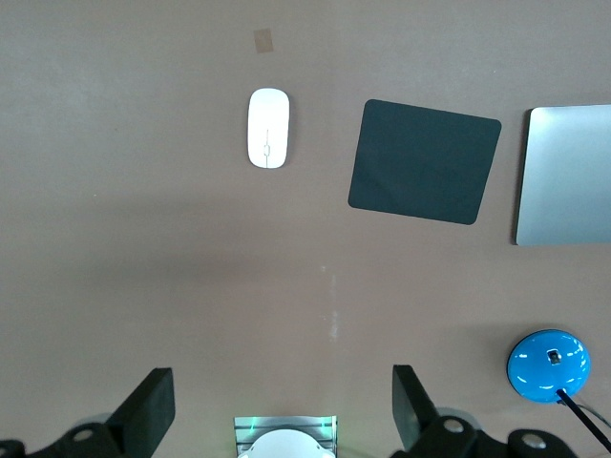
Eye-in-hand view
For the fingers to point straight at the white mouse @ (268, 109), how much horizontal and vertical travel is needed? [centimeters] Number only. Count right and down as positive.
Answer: (-4.7, -20.6)
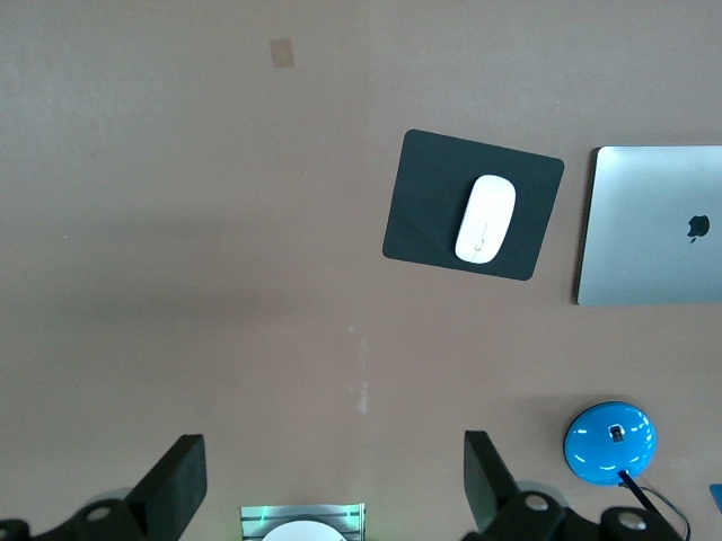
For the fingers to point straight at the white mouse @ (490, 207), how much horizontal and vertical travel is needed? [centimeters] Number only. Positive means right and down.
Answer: (+16.5, -11.2)
